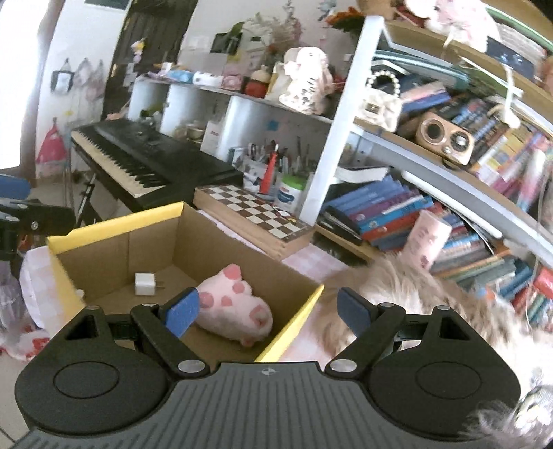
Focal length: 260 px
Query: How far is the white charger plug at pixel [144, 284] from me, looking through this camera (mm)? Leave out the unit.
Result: 320
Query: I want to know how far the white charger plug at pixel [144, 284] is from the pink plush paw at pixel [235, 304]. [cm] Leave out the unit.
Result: 13.3
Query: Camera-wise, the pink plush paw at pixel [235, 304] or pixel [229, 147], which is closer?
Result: pink plush paw at pixel [235, 304]
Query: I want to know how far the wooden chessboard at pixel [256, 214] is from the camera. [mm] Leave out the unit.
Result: 584
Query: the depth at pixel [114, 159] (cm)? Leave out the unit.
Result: 72.4
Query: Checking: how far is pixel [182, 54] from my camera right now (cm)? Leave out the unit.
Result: 118.1
